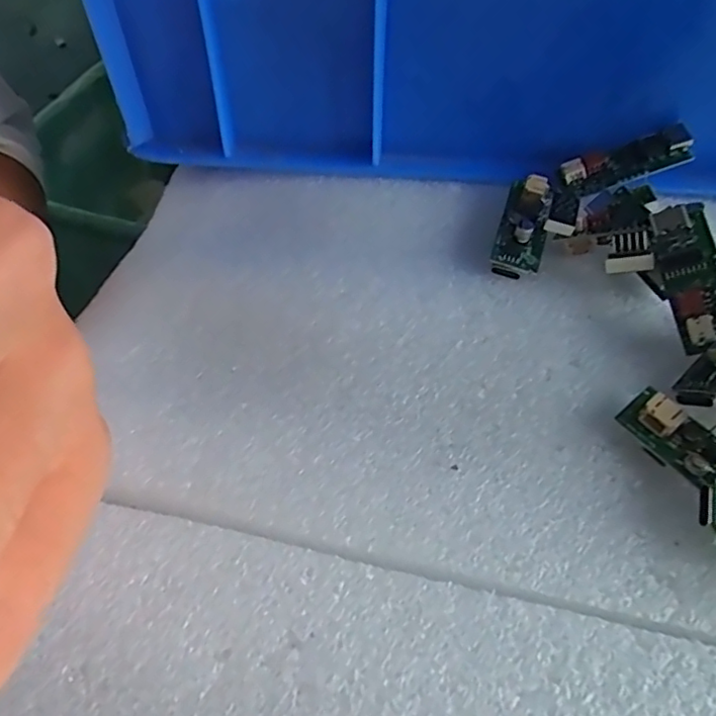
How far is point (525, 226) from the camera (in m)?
0.177
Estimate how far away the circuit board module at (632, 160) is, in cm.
18.4
